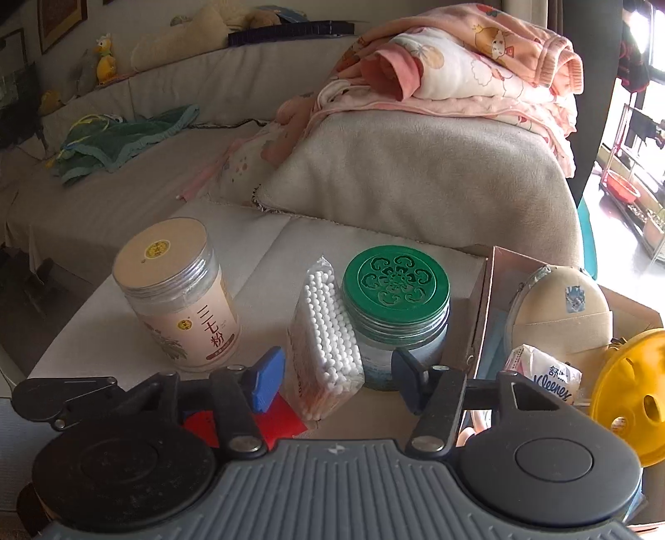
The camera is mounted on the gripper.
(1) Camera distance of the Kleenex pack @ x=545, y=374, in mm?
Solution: ~155 mm
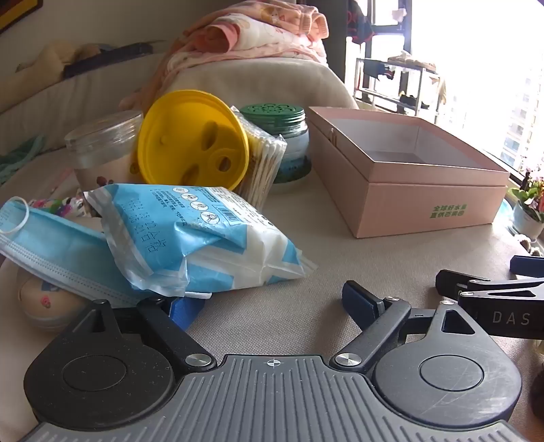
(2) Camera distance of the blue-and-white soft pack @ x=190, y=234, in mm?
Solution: ~106 mm
